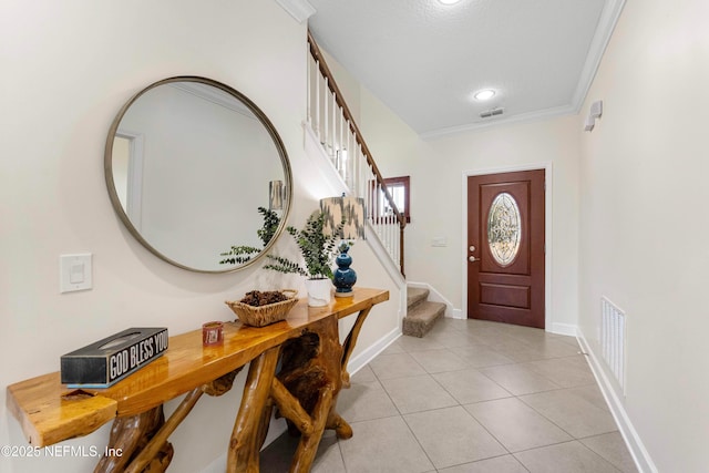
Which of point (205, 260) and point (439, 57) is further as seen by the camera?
point (439, 57)

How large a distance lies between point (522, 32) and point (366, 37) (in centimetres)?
116

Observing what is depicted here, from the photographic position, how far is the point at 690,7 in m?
1.14

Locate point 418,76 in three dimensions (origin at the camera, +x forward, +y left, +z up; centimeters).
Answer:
(286, -61, 152)

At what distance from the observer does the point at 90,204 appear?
104cm

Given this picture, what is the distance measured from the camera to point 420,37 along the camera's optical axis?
7.49 ft

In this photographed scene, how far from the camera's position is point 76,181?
101 cm

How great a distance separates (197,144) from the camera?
1.39 m

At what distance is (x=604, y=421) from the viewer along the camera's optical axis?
1904mm

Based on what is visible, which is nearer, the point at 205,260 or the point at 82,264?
the point at 82,264

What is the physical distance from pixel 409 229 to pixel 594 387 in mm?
2764

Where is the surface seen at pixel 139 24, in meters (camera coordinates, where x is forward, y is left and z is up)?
(1.17, 0.84, 0.82)

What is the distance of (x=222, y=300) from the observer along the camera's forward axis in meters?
1.49

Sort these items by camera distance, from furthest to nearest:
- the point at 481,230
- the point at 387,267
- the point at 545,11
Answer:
the point at 481,230 → the point at 387,267 → the point at 545,11

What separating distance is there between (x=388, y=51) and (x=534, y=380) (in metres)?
2.94

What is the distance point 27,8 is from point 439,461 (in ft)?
8.09

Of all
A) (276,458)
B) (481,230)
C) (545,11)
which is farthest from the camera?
(481,230)

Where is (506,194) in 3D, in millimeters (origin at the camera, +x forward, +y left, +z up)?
(3902, -1977, 546)

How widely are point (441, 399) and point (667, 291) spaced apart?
1.48 metres

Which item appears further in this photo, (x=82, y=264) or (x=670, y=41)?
(x=670, y=41)

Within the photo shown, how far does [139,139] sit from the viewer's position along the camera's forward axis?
117 centimetres

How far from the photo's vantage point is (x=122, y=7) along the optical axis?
112cm

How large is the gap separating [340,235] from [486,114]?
2.84 meters
